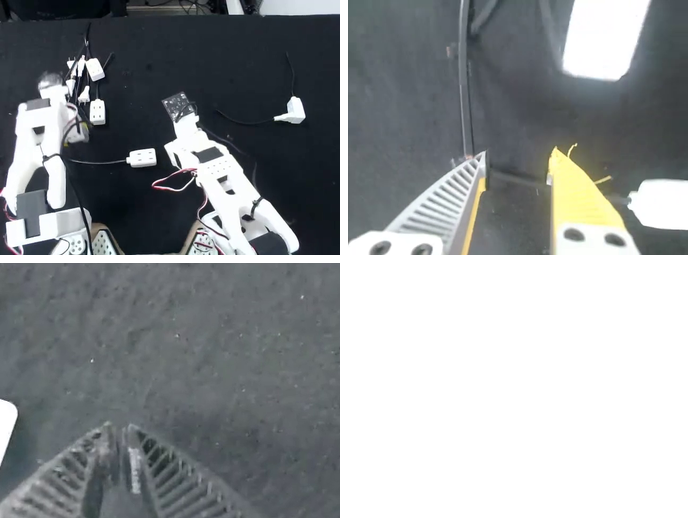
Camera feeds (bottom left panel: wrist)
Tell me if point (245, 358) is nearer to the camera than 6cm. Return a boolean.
false
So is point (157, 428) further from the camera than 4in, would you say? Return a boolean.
true
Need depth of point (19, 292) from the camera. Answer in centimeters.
14.4cm
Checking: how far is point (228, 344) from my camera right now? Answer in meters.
0.148m
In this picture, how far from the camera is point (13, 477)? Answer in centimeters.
14.2cm
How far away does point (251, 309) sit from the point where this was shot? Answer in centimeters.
14.9cm
